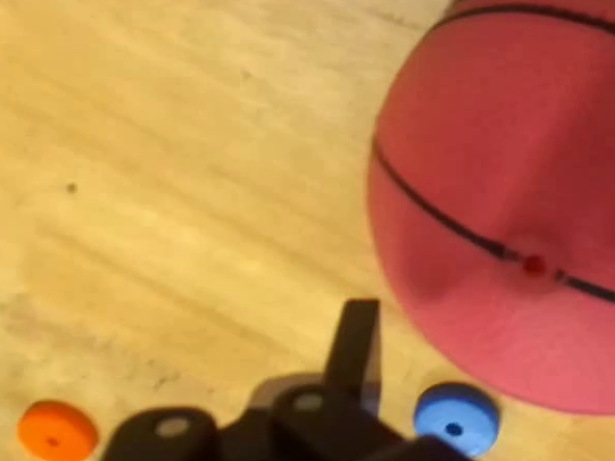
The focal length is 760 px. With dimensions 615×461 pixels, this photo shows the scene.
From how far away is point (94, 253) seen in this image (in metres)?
0.34

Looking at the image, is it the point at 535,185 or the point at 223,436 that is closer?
the point at 223,436

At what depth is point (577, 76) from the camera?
0.15m

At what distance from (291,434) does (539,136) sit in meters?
0.09

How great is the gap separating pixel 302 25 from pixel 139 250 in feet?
0.42

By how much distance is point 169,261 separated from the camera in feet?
1.10

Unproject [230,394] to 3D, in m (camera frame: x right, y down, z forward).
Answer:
(-0.035, 0.077, 0.371)

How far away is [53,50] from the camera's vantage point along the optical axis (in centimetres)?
29.5

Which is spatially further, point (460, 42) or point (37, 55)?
point (37, 55)

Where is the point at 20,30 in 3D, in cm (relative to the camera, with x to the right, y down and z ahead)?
(-10.0, -7.2, 29.4)

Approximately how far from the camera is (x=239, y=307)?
13.37 inches

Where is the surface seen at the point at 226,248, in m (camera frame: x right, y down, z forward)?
(-0.032, 0.007, 0.323)

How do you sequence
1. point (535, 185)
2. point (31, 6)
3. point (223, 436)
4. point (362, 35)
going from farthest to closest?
point (31, 6) → point (362, 35) → point (535, 185) → point (223, 436)

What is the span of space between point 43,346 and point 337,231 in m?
0.17

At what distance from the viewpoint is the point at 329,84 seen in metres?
0.27

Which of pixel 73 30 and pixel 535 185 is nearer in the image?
pixel 535 185

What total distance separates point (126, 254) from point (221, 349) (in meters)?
0.06

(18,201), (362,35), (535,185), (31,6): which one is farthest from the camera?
(18,201)

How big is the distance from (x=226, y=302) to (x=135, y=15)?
0.12 m

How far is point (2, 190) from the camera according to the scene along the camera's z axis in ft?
1.11

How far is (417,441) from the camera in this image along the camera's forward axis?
0.315ft

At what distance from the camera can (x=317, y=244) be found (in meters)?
0.31

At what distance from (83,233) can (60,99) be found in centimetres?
6.1
